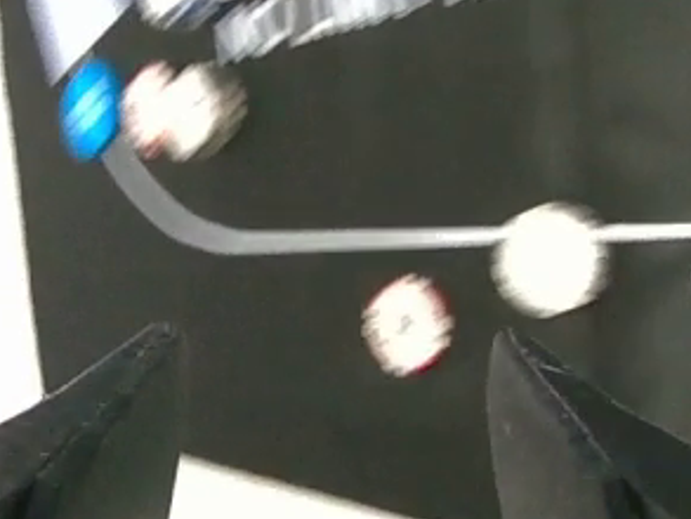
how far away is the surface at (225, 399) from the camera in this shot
20.1 in.
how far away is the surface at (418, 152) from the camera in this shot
15.2 in.
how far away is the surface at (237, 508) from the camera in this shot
20.4 in.
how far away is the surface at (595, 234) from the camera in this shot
13.0 in.
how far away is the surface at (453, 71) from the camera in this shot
14.4 in.
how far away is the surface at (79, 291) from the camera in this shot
23.9 in.
